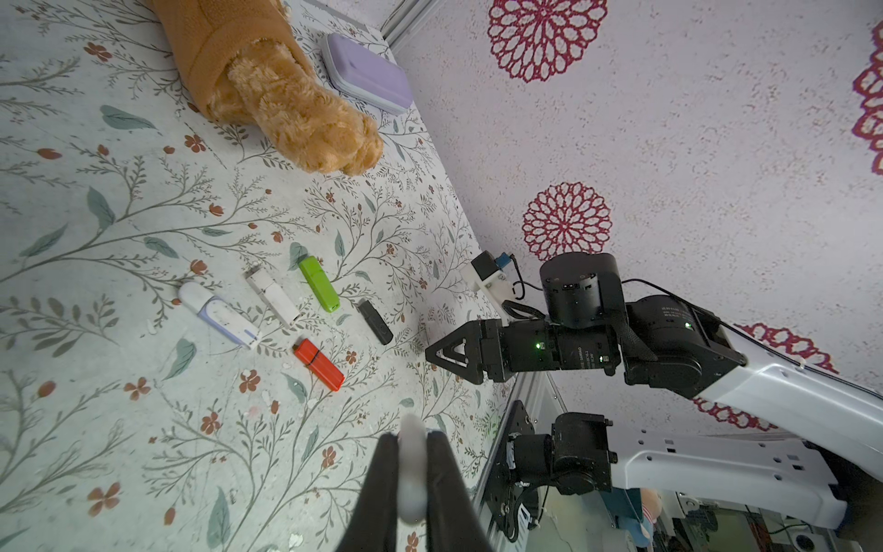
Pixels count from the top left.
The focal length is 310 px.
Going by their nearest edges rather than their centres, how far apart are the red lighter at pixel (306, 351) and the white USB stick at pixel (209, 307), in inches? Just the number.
1.4
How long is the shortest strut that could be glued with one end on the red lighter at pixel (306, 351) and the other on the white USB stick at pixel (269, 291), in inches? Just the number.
0.6
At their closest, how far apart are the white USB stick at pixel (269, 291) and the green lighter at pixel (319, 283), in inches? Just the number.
1.3
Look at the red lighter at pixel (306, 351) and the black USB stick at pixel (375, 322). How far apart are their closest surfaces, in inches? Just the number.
2.9
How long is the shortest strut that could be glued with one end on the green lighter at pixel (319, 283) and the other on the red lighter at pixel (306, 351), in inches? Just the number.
1.7
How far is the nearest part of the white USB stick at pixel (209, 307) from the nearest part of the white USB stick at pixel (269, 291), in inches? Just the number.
1.0
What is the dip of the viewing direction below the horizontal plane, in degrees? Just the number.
31
